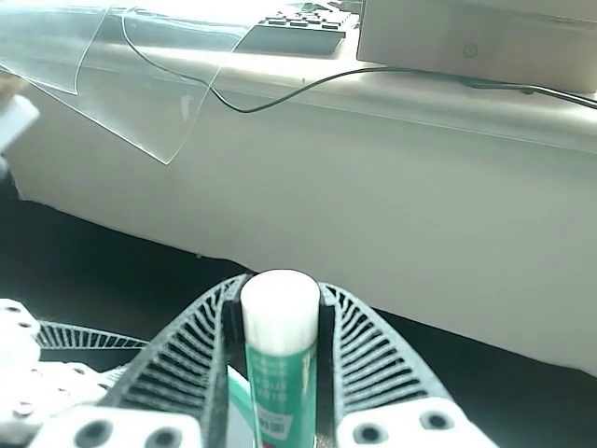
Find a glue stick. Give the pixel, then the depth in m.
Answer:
(278, 355), 0.116 m

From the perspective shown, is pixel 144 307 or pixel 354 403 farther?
pixel 144 307

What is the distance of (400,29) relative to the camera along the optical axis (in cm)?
38.3

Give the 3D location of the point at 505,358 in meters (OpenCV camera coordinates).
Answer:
(0.209, 0.144, 0.454)

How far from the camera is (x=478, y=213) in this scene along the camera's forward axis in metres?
0.402

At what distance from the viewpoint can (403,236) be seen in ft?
1.473

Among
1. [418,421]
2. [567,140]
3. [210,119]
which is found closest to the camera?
[418,421]

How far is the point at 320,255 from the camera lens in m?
0.516

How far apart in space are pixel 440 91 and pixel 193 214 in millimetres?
350

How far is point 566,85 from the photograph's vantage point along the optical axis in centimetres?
35.7

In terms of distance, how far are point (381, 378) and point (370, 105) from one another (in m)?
0.335

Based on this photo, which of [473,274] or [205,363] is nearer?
[205,363]

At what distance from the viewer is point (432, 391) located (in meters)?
0.086

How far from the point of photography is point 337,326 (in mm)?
108

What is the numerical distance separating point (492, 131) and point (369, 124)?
10.8 cm

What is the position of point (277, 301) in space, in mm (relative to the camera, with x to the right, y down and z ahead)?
(-9, 21, 114)

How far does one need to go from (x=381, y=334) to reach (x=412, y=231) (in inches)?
13.74

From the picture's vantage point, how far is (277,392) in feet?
0.401
